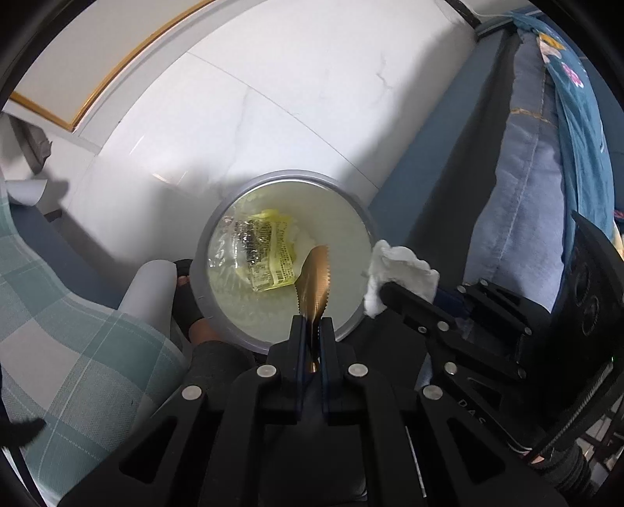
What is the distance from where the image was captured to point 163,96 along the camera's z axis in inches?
13.89

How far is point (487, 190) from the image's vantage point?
0.743 feet

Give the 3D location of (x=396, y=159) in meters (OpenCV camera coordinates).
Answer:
(0.223, -0.278, 0.557)

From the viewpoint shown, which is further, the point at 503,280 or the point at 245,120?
the point at 245,120

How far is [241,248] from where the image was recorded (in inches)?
16.39

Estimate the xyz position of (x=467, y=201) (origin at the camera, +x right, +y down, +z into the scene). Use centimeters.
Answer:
(19.6, -8.1, 24.9)

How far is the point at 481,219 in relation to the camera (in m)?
0.19

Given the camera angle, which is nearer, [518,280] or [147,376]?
[518,280]

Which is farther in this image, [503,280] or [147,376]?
[147,376]

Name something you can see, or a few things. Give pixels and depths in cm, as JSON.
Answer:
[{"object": "round grey bin", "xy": [203, 281], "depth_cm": 23.3}, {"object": "gold foil wrapper", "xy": [314, 281], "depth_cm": 12.3}]

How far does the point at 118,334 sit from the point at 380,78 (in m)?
0.78

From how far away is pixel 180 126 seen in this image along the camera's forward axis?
0.39 m

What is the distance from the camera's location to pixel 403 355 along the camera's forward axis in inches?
9.06

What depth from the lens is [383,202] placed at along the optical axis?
451 millimetres

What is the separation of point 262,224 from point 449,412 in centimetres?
39.5

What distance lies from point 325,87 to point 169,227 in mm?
480

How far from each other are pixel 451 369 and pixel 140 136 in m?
0.60

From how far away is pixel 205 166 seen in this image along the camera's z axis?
1.395ft
